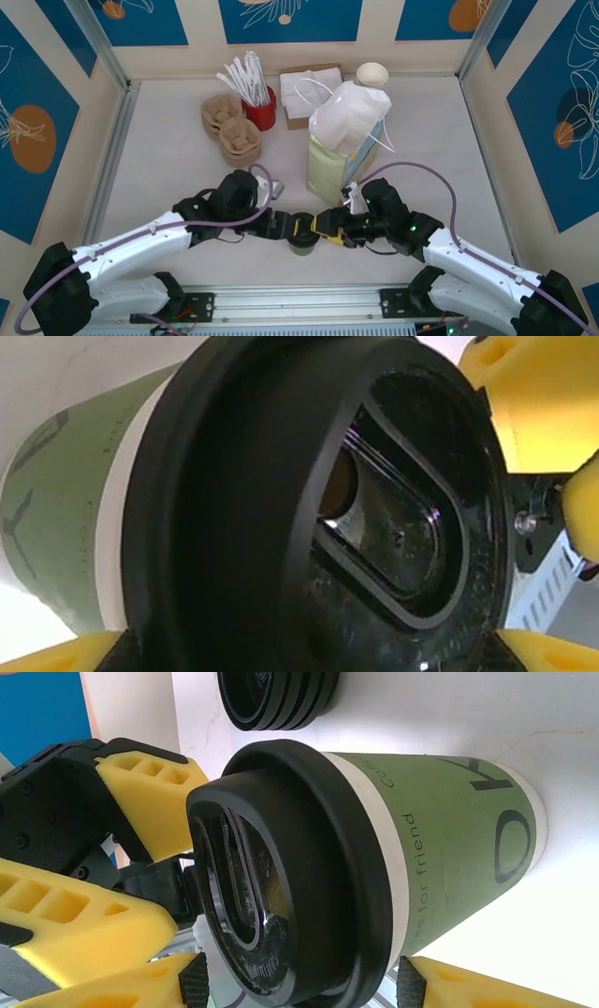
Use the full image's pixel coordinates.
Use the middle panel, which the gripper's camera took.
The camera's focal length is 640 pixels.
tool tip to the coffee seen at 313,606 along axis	6 millimeters
